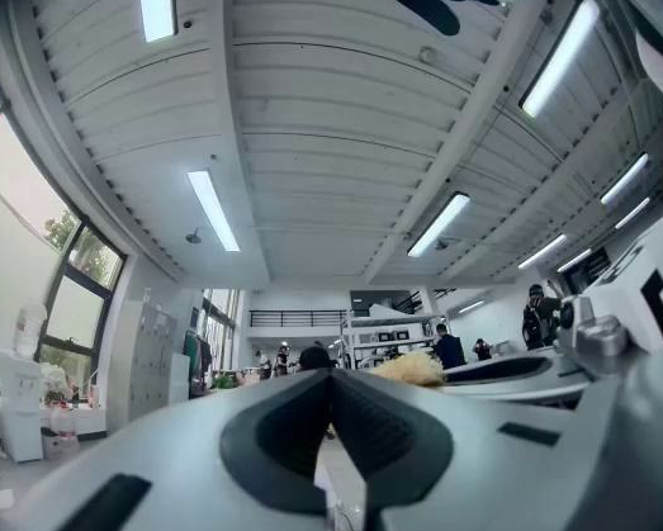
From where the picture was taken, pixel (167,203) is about 6.0 feet away.
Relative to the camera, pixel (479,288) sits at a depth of 13.9 feet.
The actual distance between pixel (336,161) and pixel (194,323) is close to 14.2 feet.
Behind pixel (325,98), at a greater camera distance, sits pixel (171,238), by 3.8 feet.
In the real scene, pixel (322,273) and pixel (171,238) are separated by 8.7 feet, point to point.
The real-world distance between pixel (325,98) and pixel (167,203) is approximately 6.7 feet.
